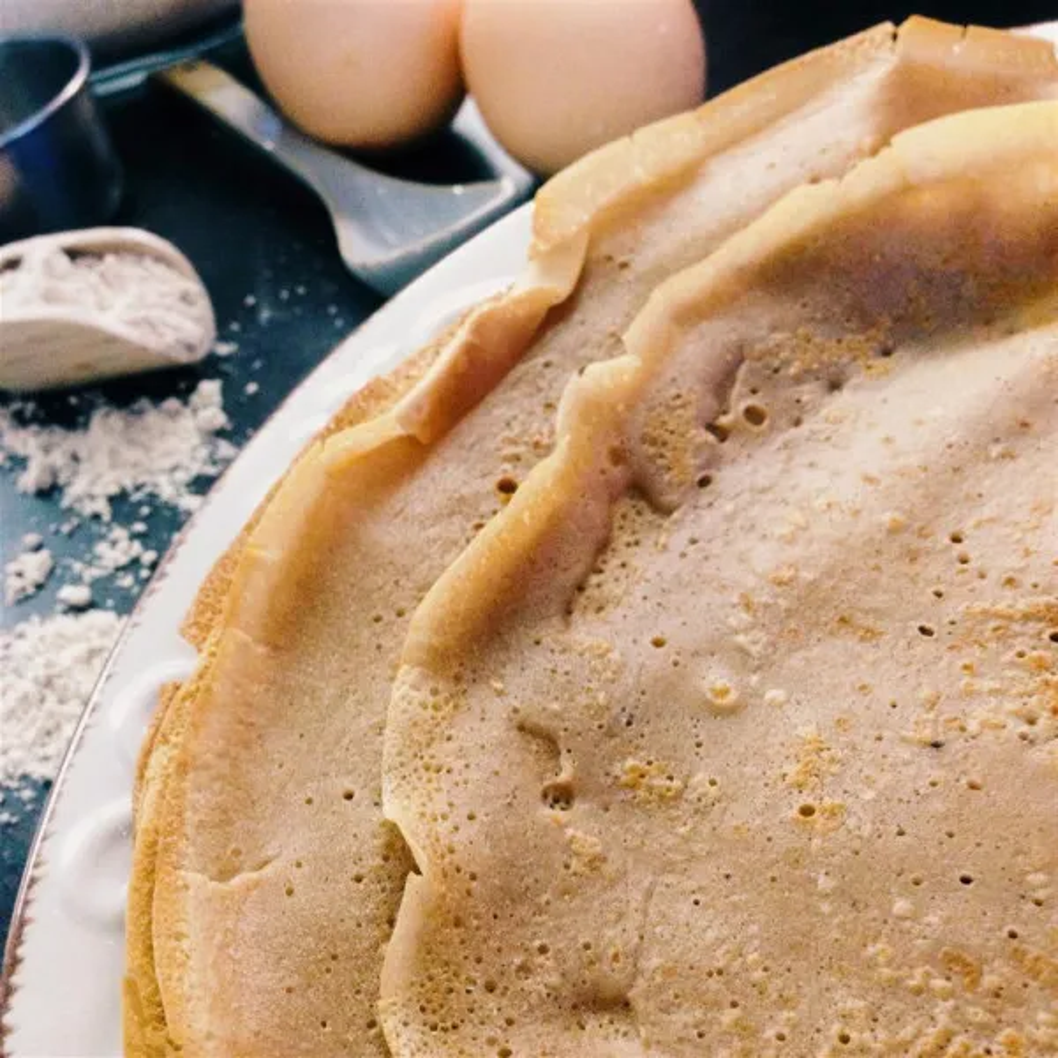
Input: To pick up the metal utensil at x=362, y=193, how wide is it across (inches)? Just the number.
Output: 1.4
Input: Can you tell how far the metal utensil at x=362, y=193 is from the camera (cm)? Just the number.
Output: 35.0
